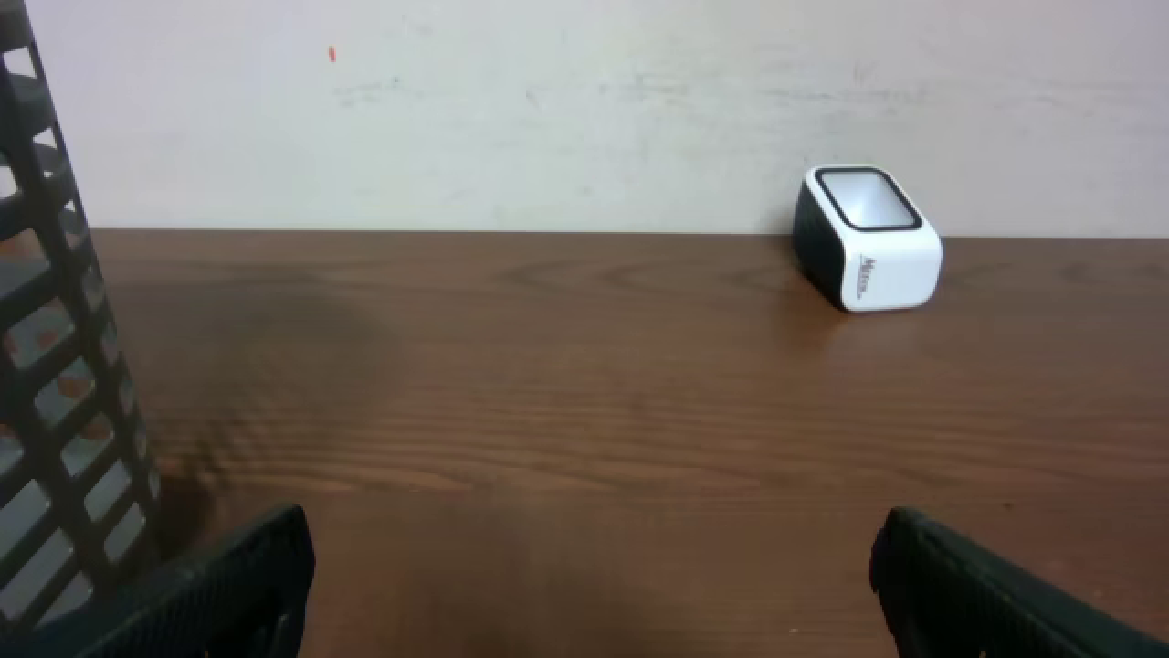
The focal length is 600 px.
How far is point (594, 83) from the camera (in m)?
0.532
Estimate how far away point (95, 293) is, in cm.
20.1
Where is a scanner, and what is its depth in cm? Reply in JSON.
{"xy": [868, 238], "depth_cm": 45.8}
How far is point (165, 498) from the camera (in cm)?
30.5
